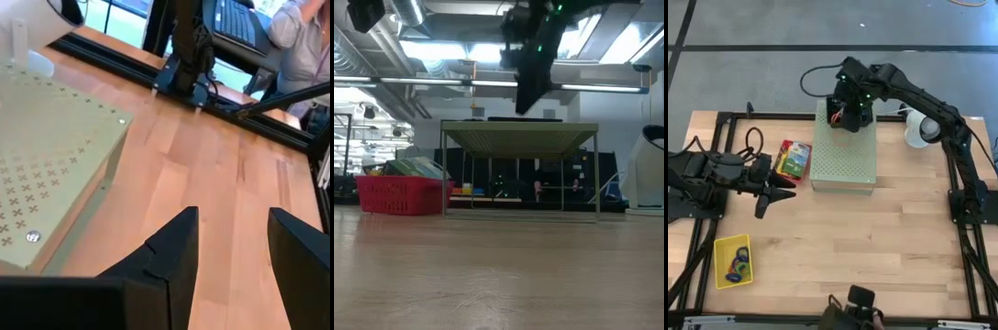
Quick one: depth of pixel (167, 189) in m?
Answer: 0.499 m
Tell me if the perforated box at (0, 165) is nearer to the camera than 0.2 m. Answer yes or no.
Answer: No
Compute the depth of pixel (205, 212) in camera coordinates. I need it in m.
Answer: 0.488 m
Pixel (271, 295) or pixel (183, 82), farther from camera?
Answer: Pixel (183, 82)
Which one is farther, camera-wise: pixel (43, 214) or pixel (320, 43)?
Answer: Pixel (320, 43)
